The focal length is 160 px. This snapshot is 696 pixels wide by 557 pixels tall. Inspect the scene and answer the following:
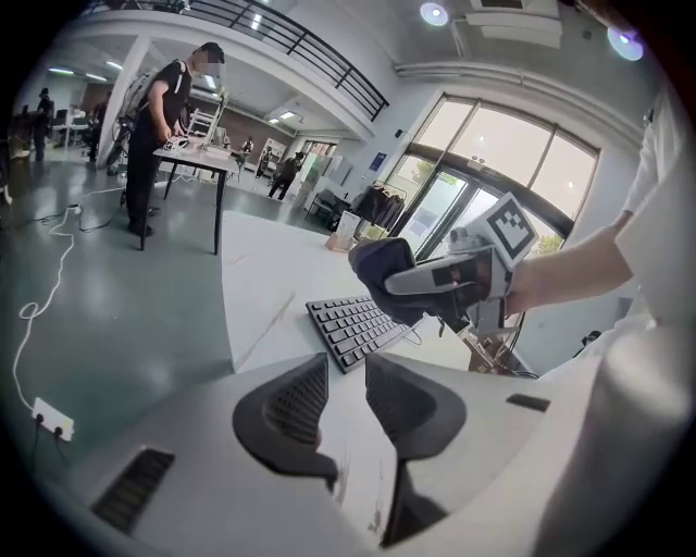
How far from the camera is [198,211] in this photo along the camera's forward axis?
1541mm

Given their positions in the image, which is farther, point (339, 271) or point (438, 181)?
point (438, 181)

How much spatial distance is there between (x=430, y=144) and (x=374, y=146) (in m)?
1.324

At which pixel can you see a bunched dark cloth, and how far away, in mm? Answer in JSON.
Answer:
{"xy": [375, 264], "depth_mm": 191}

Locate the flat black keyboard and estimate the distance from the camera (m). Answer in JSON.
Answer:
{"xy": [350, 327], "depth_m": 0.275}

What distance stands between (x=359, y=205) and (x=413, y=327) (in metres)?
3.313

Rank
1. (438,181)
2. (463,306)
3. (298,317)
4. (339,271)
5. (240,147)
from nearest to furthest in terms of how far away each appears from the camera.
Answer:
(463,306), (298,317), (339,271), (438,181), (240,147)

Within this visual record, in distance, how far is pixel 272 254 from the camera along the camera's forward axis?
365mm

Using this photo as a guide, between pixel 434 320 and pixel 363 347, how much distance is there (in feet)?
1.449

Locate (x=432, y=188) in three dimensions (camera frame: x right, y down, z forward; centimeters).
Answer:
(173.0, -170.8, 280.7)

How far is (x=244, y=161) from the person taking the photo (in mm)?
5047

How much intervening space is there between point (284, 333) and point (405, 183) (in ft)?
12.952

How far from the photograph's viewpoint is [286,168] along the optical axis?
3785mm

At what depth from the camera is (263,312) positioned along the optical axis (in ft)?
0.748

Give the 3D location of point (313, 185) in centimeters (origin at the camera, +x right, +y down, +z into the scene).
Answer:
(-89.1, -252.4, 424.8)

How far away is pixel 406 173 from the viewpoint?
10.573 ft

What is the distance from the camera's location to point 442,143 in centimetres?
264.4

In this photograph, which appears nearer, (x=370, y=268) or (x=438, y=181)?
(x=370, y=268)

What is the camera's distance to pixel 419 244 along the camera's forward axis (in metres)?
2.963

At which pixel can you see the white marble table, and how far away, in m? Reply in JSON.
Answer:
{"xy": [273, 277], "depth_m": 0.301}
